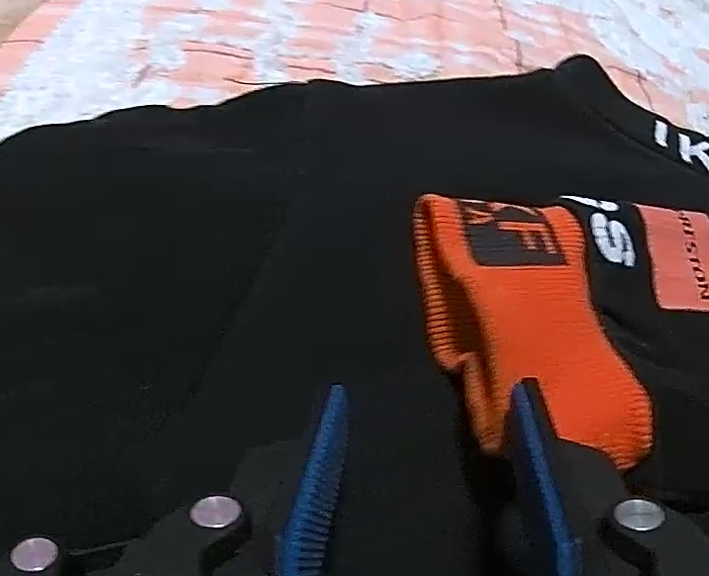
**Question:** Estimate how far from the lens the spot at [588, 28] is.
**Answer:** Roughly 33.0 centimeters.

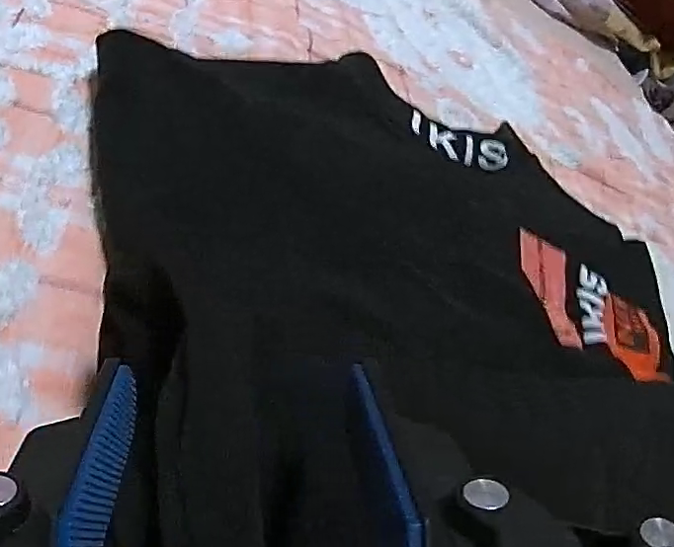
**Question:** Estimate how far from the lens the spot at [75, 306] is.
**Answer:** Roughly 18.7 centimeters.

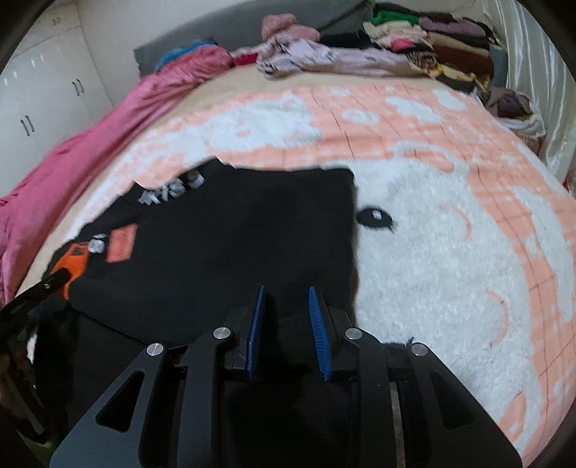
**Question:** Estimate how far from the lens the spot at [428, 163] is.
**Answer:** Roughly 20.0 centimeters.

